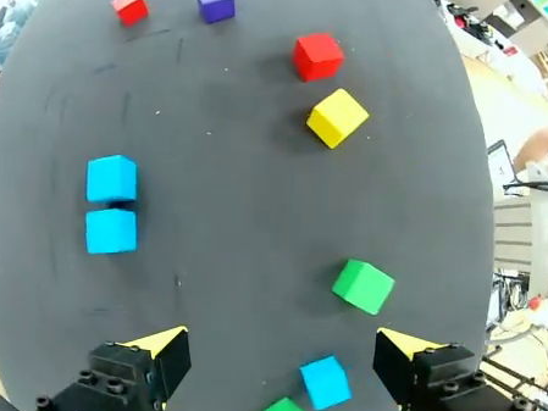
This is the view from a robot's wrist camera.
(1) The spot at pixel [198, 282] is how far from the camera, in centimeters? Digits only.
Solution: 18.3
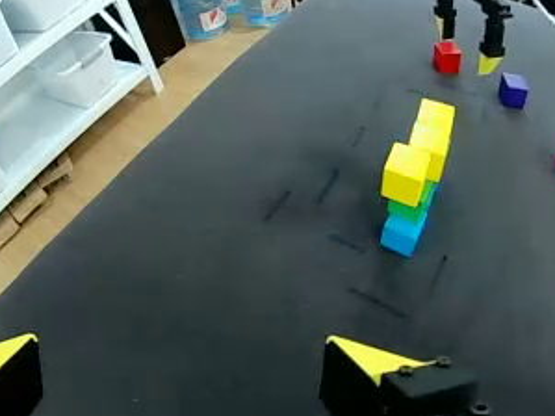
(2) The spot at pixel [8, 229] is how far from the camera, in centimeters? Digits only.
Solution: 126.3
